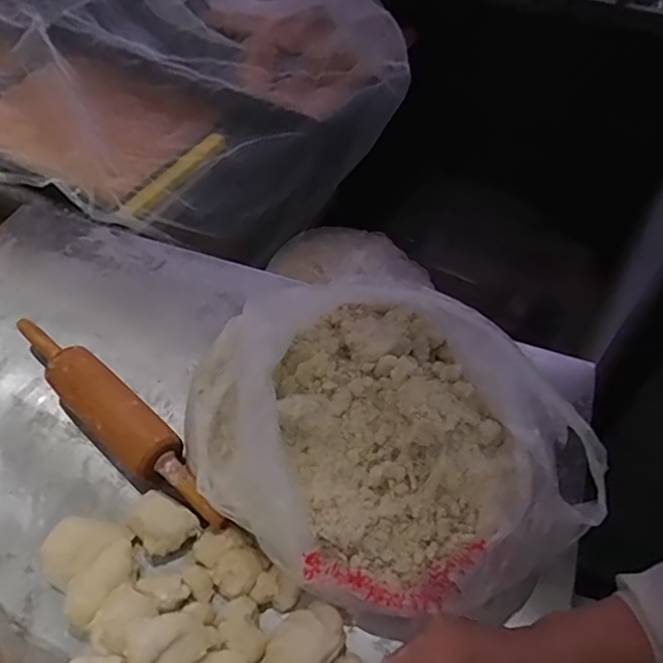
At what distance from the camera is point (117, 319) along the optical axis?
0.695m

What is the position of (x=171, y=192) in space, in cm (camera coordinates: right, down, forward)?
(-24.5, -21.3, 87.2)

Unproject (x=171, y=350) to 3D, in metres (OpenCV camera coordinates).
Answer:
(-0.188, 0.023, 0.668)

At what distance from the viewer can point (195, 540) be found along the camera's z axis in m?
0.514

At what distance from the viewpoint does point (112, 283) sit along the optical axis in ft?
2.393

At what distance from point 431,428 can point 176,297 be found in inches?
14.63

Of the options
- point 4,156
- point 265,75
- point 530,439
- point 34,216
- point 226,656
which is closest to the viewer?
point 226,656

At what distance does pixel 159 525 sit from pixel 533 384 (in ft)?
1.167

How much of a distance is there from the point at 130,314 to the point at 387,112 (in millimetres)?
566

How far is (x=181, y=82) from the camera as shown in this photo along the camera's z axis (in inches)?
39.06

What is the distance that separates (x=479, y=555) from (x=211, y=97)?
84.7 centimetres

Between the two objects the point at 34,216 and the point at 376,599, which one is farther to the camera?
the point at 34,216

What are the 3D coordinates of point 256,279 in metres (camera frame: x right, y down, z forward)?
(-0.093, -0.065, 0.704)

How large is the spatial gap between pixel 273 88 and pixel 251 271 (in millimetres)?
433

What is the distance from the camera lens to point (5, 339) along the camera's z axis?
670 millimetres

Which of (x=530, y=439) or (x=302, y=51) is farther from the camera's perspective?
(x=302, y=51)

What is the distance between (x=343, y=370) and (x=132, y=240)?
0.373m

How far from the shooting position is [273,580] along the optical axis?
19.18 inches

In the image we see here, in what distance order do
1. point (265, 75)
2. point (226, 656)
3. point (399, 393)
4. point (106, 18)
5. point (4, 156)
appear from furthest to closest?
point (106, 18) → point (265, 75) → point (4, 156) → point (399, 393) → point (226, 656)

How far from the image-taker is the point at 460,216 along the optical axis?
116.3 centimetres

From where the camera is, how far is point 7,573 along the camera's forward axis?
1.659 feet

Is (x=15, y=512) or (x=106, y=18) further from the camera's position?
(x=106, y=18)

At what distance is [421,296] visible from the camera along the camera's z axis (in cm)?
56.1
